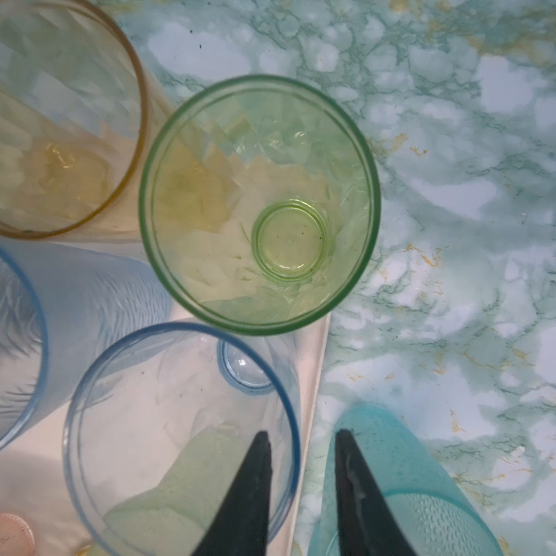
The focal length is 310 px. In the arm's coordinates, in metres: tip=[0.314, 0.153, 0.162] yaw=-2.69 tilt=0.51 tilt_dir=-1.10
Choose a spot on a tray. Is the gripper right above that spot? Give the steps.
Tray: pixel (18, 483)
Spot straight below the gripper: (296, 351)
Error right in the picture ≈ -0.226 m
Error up in the picture ≈ -0.103 m
Picture right, in the arm's axes = (cos(yaw), sin(yaw)) = (cos(-2.69), sin(-2.69)) = (-0.900, -0.436)
Picture up, in the arm's axes = (-sin(yaw), cos(yaw)) = (0.436, -0.900)
Move = error right · picture right + error up · picture up = -0.226 · (-0.900, -0.436) + (-0.103) · (0.436, -0.900) = (0.158, 0.191) m
Goal = tip + move = (0.314, 0.153) + (0.158, 0.191) = (0.472, 0.344) m
Length of the move = √(0.158² + 0.191²) = 0.248 m
Lined up (within 0.02 m)? 0.248 ≥ 0.02, so no
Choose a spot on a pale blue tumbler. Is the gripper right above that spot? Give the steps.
Pale blue tumbler: pixel (441, 526)
Spot straight below the gripper: (296, 351)
Error right in the picture ≈ 0.060 m
Error up in the picture ≈ -0.046 m
Picture right, in the arm's axes = (cos(yaw), sin(yaw)) = (cos(-2.69), sin(-2.69)) = (-0.900, -0.436)
Picture up, in the arm's axes = (-sin(yaw), cos(yaw)) = (0.436, -0.900)
Move = error right · picture right + error up · picture up = 0.060 · (-0.900, -0.436) + (-0.046) · (0.436, -0.900) = (-0.074, 0.015) m
Goal = tip + move = (0.314, 0.153) + (-0.074, 0.015) = (0.240, 0.168) m
Length of the move = √((-0.074)² + 0.015²) = 0.076 m
Lined up (within 0.02 m)? 0.076 ≥ 0.02, so no
